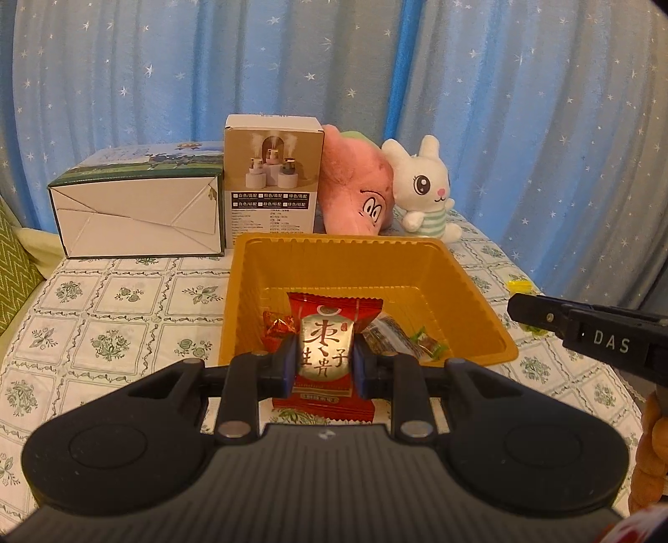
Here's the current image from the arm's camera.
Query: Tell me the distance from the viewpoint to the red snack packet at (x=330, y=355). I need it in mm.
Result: 140 mm
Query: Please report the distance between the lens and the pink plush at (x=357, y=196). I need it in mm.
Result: 463 mm
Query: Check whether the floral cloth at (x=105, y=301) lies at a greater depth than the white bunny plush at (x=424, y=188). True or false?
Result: false
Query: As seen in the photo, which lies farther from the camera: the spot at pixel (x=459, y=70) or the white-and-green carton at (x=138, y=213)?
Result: the spot at pixel (x=459, y=70)
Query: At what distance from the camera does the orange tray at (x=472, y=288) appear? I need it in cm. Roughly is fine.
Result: 33 cm
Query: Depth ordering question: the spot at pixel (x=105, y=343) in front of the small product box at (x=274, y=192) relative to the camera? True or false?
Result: true
